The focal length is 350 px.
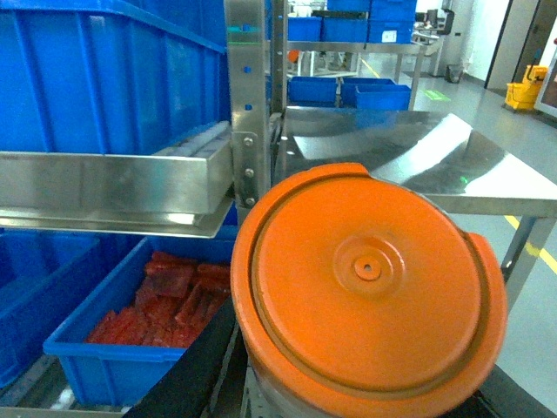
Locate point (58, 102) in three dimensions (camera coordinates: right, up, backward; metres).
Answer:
(-0.246, 0.125, -0.376)

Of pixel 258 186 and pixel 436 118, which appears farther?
pixel 436 118

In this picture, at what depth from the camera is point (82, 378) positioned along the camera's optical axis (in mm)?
678

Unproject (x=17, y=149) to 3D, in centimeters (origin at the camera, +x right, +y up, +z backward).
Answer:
(-31.0, 7.9, -40.2)

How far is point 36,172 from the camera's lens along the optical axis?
1.294ft

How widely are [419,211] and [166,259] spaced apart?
3.419ft

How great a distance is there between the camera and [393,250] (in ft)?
0.211

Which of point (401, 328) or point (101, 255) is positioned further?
point (101, 255)

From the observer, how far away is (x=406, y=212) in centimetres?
6.6

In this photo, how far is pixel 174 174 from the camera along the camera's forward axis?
1.292ft

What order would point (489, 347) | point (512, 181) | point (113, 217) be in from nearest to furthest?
point (489, 347) < point (113, 217) < point (512, 181)

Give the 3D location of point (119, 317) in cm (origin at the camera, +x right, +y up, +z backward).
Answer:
(-37.9, -23.0, -79.6)

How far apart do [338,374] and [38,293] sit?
0.956m

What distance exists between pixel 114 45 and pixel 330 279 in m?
0.395

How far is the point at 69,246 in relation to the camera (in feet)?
3.428

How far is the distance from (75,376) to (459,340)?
810mm

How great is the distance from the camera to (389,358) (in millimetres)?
60

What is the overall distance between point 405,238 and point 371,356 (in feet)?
0.072

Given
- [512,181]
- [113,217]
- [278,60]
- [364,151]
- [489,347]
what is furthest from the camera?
[278,60]

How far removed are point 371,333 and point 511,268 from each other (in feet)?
2.611

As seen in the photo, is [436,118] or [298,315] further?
[436,118]

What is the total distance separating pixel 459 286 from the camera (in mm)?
63

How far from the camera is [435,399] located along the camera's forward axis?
58mm
